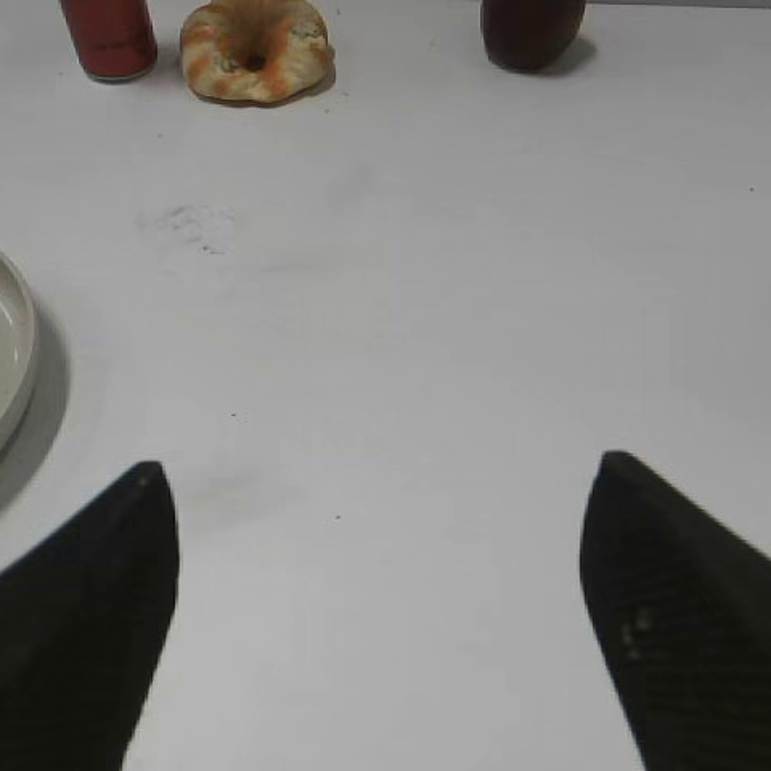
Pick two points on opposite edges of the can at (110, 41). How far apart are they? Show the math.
Actual size ≈ 4.8 cm
Opposite edges: (73, 41), (156, 41)
Size in the image = 156 - 73 = 83 px
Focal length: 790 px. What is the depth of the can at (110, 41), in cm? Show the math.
Depth = focal length · actual size / size in the image = 790 · 4.8 / 83 = 45.7 cm
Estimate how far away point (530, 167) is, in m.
0.43
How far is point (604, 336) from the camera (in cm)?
36.0
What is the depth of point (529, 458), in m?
0.33
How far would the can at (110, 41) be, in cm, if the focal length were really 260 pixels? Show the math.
Depth = focal length · actual size / size in the image = 260 · 4.8 / 83 = 15.0 cm
